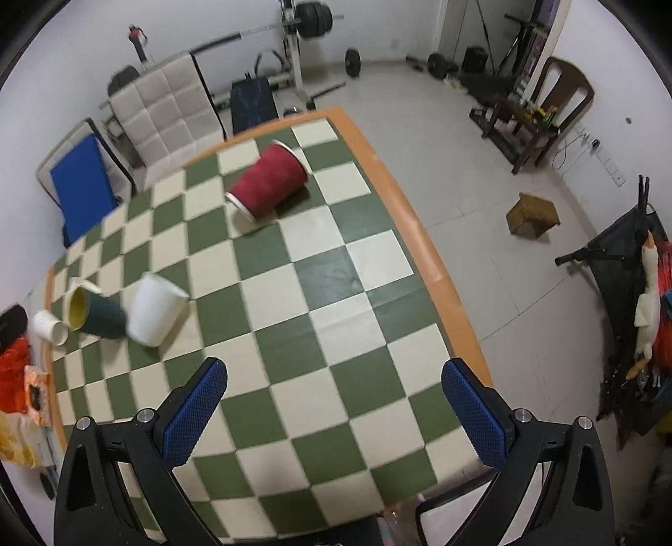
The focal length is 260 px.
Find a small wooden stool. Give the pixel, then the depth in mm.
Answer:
(534,214), 991 mm

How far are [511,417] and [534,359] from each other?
134.7cm

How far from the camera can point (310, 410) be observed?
270mm

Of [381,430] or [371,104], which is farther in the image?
[371,104]

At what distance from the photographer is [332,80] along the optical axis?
1.69 metres

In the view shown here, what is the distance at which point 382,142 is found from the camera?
1395 mm

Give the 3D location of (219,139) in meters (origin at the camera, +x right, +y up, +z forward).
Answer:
(-0.464, 0.588, 0.852)

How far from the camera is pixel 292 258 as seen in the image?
33.1 cm

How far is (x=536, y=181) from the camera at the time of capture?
52.44 inches

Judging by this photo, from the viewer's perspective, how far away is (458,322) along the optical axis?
11.72 inches

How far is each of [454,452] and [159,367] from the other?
40.3 cm

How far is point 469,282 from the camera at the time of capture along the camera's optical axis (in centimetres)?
110.2

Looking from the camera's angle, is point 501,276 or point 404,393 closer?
point 404,393

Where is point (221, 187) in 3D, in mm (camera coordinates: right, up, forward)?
(-185, 161, 376)

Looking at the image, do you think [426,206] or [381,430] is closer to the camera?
[381,430]

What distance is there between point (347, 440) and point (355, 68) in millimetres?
2421

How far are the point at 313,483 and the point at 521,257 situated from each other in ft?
4.69

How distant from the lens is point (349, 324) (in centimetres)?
30.3
